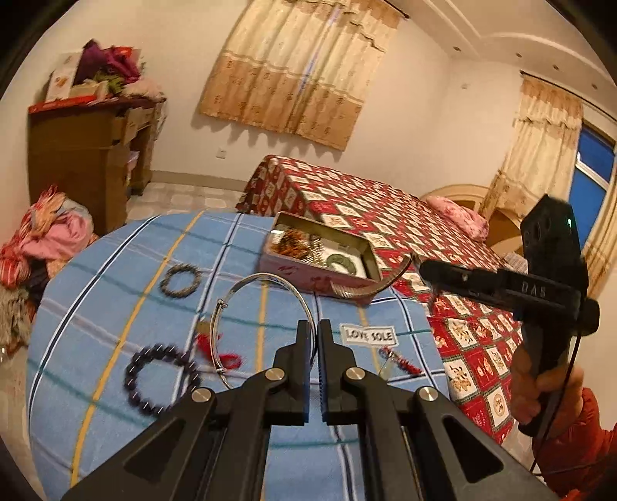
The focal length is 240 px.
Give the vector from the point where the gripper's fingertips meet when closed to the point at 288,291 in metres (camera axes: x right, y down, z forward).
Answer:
(-0.034, 0.004, 0.228)

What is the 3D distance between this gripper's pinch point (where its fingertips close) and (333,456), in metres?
0.148

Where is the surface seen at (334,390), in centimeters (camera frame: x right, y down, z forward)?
(0.8, 4.3, 7.4)

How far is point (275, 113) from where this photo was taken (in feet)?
5.821

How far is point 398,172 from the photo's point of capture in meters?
2.678

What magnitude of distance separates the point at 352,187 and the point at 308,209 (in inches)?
22.09

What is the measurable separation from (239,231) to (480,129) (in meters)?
2.686

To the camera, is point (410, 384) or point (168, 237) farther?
point (168, 237)

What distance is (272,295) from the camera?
34.0 cm

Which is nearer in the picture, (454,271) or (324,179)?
(454,271)

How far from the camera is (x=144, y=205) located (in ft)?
4.650

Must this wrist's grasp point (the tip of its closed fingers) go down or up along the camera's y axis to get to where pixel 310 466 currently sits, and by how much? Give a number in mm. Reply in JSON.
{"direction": "down", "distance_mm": 142}

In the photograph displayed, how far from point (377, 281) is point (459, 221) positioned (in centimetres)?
176.2

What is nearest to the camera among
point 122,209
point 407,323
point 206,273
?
point 206,273

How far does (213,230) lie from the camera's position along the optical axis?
407 millimetres

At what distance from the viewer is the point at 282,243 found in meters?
0.418

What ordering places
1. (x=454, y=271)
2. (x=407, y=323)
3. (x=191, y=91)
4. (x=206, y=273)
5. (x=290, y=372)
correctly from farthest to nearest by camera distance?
1. (x=191, y=91)
2. (x=407, y=323)
3. (x=206, y=273)
4. (x=454, y=271)
5. (x=290, y=372)

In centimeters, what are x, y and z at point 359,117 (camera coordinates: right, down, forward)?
(50.0, -153.7, 207.7)

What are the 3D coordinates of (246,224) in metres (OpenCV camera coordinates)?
(-0.131, -0.086, 0.468)

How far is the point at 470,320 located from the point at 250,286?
50.6cm

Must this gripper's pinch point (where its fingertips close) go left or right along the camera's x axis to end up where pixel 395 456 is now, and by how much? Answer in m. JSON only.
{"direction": "right", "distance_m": 0.021}

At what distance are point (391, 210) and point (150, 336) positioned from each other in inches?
44.89

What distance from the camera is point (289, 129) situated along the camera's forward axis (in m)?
1.924

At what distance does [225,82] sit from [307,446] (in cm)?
221.8

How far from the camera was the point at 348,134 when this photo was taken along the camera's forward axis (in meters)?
2.138

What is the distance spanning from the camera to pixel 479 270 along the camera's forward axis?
14.0 centimetres
